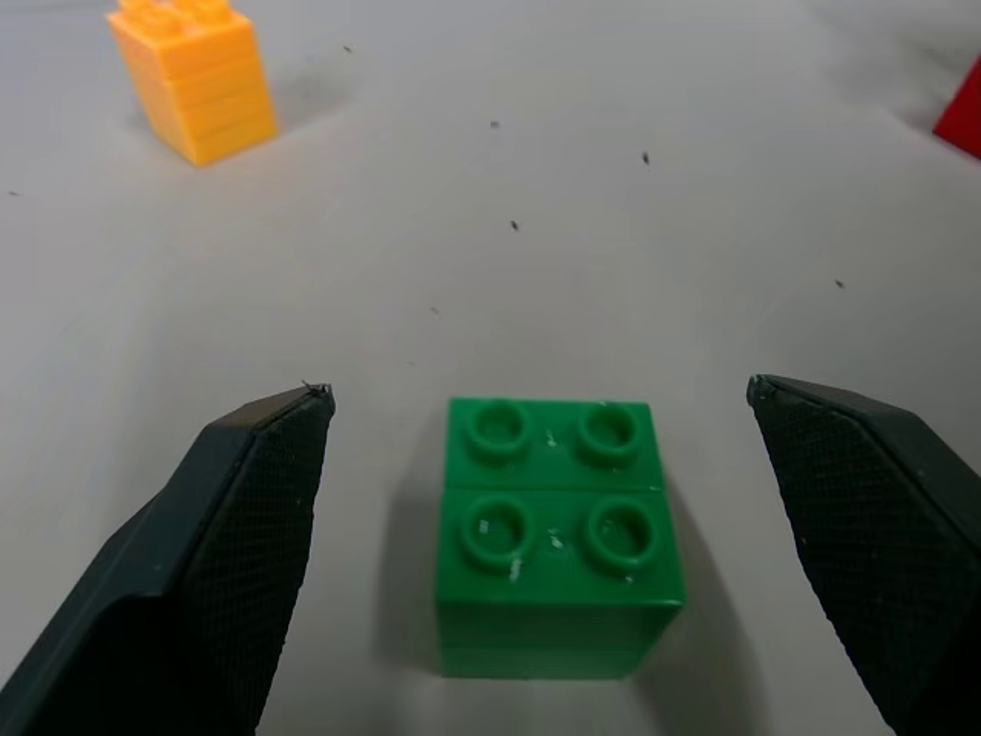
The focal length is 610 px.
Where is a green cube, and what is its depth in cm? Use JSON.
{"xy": [560, 583], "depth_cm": 8.2}
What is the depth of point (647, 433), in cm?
9.5
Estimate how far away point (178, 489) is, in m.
0.065
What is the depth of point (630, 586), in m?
0.081
